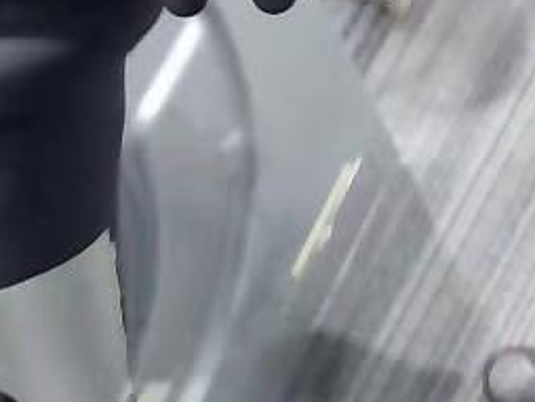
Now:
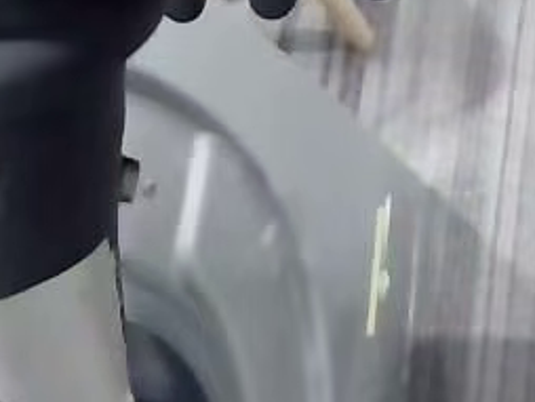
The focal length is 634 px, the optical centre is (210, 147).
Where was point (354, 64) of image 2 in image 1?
[381, 25]
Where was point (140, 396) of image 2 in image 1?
hidden
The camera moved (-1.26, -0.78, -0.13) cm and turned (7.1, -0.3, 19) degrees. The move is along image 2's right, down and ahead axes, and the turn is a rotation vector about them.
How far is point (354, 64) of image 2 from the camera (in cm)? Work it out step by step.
Match in image 1: (381, 25)
Lens distortion: small
Corrected for the turn = (381, 25) rotated by (-7.1, 0.3, -19) degrees = (346, 55)
Disparity in y = 55 - 64 = -9 px, too small to triangulate
Estimated depth ≈ 66.1 cm
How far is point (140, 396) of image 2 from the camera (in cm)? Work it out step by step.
Match in image 1: hidden, so can't triangulate
Estimated depth ≈ 26.0 cm
